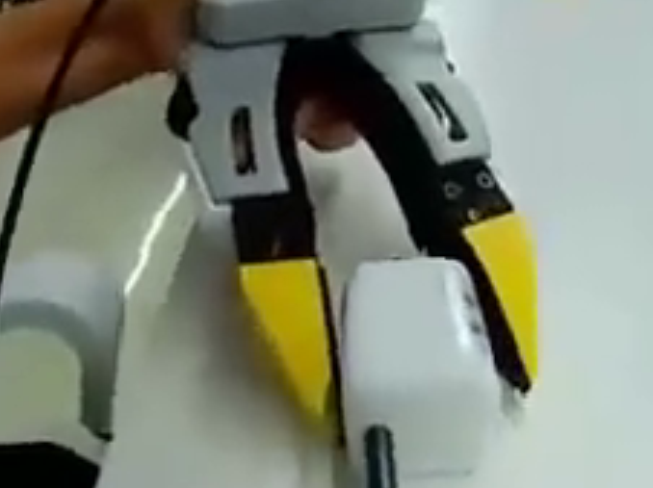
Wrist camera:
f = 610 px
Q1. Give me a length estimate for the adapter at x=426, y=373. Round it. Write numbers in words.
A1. two inches

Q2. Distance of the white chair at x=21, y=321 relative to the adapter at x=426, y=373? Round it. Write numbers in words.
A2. thirteen inches

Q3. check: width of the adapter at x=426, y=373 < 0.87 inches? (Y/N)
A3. N

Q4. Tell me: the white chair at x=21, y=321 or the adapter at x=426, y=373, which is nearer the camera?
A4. the adapter

